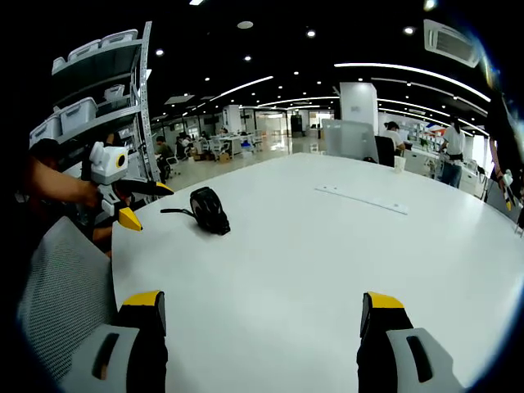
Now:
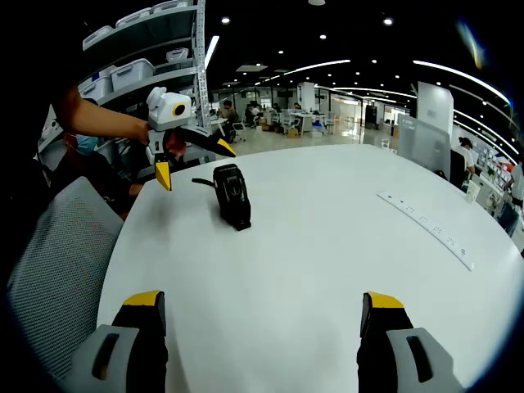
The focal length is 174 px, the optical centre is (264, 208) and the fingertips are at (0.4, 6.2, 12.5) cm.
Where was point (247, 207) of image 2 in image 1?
[224, 217]
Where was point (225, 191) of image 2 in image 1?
[206, 206]
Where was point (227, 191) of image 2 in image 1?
[208, 205]
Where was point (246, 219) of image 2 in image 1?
[225, 225]
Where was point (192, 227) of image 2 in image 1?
[182, 243]
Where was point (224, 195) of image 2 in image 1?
[205, 209]
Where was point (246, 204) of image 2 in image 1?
[223, 214]
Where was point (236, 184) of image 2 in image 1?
[214, 200]
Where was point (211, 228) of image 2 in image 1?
[198, 240]
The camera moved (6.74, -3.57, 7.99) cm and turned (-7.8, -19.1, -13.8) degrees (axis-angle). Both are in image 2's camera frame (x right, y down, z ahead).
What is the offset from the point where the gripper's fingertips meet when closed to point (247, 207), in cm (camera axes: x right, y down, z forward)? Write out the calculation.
In image 1: (224, 217)
Lens distortion: small
Corrected for the turn = (224, 217) rotated by (7.8, 19.1, 13.8) degrees = (284, 191)
Disparity in x = 284 - 247 = 37 px
Pixels from centre = 284 - 264 = 20 px
Depth = (focal length × move right - pixels from centre × move ahead) / disparity = (174 × 6.74 - 20 × 7.99) / 37 = (1172.76 - 159.8) / 37 = 1012.96 / 37 = 27.4 cm
Right of the camera = (x - centre x) × depth / focal length = (247 - 264) × 27.4 / 174 = -2.7 cm
Down from the camera = (y - centre y) × depth / focal length = (207 - 208) × 27.4 / 174 = -0.2 cm
From the fingertips = (right, down, depth) - fingertips = (-2.7, -0.2, 27.4) - (0.4, 6.2, 12.5) = (-3.1, -6.4, 14.9) cm
Is that point where the fingertips would close? no
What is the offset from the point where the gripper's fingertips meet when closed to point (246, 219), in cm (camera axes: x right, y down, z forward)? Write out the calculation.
In image 1: (225, 225)
Lens distortion: small
Corrected for the turn = (225, 225) rotated by (7.8, 19.1, 13.8) degrees = (283, 199)
Disparity in x = 283 - 246 = 37 px
Pixels from centre = 283 - 264 = 19 px
Depth = (focal length × move right - pixels from centre × move ahead) / disparity = (174 × 6.74 - 19 × 7.99) / 37 = (1172.76 - 151.81) / 37 = 1020.95 / 37 = 27.6 cm
Right of the camera ≈ -2.9 cm
Down from the camera ≈ 1.6 cm
From the fingertips = (right, down, depth) - fingertips = (-2.9, 1.6, 27.6) - (0.4, 6.2, 12.5) = (-3.3, -4.6, 15.1) cm
Is that point where the fingertips would close? no
